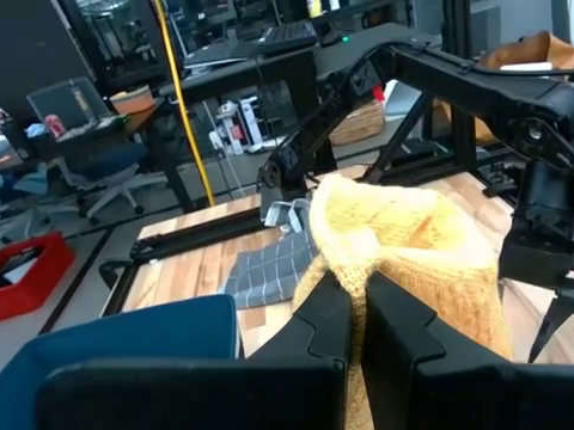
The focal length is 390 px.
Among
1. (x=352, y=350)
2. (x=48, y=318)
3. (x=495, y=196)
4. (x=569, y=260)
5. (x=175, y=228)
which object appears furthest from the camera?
(x=48, y=318)

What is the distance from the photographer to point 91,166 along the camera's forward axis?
3.313m

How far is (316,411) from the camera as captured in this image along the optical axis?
3.5 centimetres

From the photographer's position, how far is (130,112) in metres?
2.597

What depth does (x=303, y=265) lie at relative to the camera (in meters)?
0.599

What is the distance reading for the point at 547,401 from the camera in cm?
3.3

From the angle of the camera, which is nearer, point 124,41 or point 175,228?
point 175,228

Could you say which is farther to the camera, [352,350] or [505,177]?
[505,177]

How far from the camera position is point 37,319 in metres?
2.589

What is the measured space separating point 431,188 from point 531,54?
2.381ft

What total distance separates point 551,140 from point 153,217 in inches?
132.22

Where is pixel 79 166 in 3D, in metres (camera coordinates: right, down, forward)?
(-1.734, -0.405, 3.326)

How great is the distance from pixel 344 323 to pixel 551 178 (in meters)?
0.355

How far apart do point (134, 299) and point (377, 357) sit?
2.488ft

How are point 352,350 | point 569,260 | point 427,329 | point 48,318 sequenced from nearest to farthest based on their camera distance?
1. point 427,329
2. point 352,350
3. point 569,260
4. point 48,318

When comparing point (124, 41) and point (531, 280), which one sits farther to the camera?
point (124, 41)

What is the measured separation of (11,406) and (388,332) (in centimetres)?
53.0

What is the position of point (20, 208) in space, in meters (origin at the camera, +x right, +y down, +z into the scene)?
(-2.490, -0.061, 3.735)

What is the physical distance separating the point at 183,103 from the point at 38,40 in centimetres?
245.4

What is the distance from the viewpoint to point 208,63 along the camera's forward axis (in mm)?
979

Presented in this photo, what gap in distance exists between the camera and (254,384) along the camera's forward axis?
0.115 ft

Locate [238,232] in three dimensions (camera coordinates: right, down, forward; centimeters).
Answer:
(-10.4, 3.8, 85.1)

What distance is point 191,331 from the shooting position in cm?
47.2
